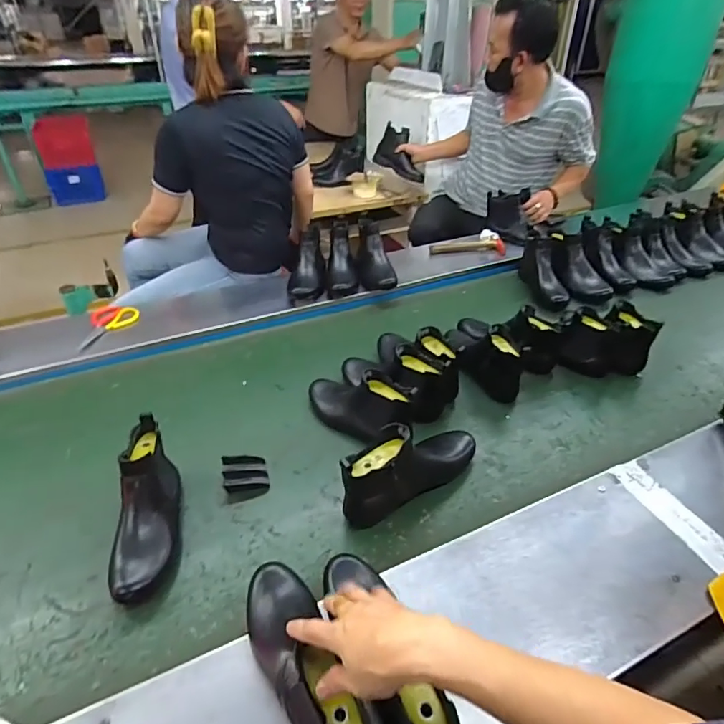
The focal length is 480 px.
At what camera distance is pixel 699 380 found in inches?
41.22

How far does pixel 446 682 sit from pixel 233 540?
1.599 ft

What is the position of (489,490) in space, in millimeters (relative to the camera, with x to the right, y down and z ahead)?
(220, 221, 819)

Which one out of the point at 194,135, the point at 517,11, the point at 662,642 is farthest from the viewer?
the point at 517,11

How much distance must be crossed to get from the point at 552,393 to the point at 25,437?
1.10m

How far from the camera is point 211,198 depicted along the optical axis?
1.33 m

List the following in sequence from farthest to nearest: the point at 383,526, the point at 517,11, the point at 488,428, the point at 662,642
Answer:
the point at 517,11, the point at 488,428, the point at 383,526, the point at 662,642

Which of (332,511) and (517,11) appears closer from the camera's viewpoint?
(332,511)

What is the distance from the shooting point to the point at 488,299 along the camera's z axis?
1393mm

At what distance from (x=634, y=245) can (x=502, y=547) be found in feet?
3.91

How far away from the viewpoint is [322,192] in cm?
221.1

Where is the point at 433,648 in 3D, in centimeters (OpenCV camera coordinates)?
(5.5, 21.9, 36.5)

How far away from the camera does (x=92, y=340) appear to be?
119.4 centimetres

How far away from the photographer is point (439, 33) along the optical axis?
2.09 metres

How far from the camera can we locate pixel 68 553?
0.74 meters

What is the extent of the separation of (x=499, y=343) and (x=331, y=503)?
0.47 meters

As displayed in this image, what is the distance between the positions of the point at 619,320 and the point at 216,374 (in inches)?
35.63

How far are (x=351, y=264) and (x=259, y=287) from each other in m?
0.30

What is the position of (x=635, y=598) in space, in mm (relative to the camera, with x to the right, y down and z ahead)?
(367, 317, 640)

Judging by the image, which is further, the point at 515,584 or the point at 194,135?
the point at 194,135

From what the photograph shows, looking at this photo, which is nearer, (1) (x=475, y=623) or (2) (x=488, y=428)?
(1) (x=475, y=623)

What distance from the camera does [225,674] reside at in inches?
21.74

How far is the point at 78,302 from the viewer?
1510 millimetres
